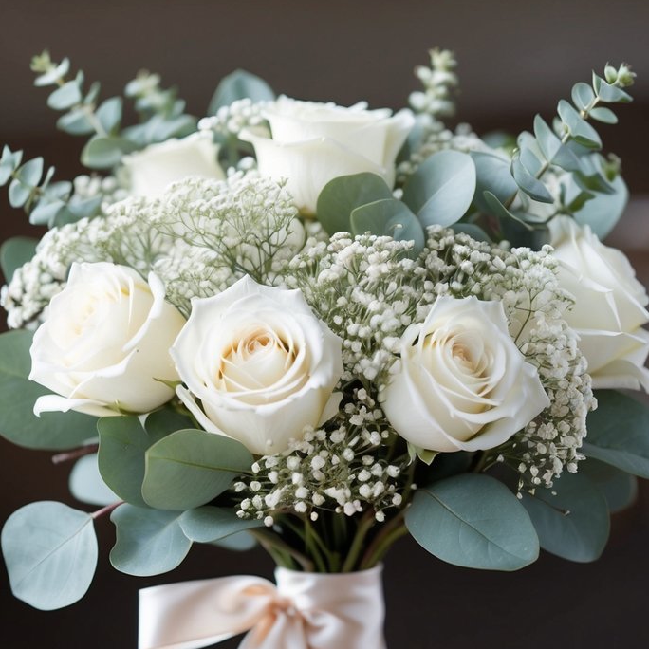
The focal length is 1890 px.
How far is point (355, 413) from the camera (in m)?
0.813
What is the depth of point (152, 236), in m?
0.856
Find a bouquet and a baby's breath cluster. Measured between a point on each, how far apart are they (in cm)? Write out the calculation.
Bouquet: pixel (314, 417), depth ~ 79.6 cm
Baby's breath cluster: pixel (533, 341), depth ~ 81.1 cm
Gap across the image ~ 9.9 cm
Depth gap = 81.1 - 79.6 = 1.5 cm
Distance = sqrt(gap across the image**2 + depth gap**2) = sqrt(9.9**2 + 1.5**2) = 10.0 cm
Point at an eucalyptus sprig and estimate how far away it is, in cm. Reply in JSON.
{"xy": [111, 112], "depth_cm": 94.7}
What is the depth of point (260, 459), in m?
0.812
